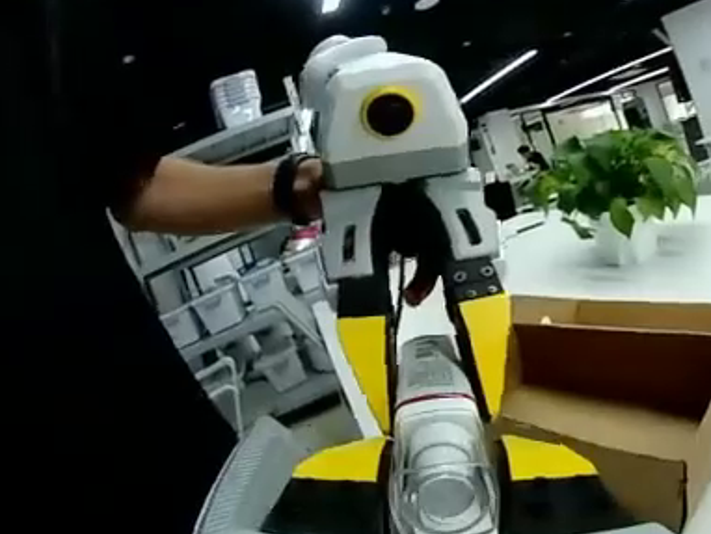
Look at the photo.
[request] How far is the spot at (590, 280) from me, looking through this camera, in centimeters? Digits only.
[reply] 69.6
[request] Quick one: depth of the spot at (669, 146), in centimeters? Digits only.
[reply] 56.3
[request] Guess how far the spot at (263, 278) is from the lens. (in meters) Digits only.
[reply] 2.578
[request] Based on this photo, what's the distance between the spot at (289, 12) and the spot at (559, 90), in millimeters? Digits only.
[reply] 4230
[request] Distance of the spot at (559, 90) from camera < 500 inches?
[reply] yes
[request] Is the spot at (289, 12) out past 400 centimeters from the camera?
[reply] no
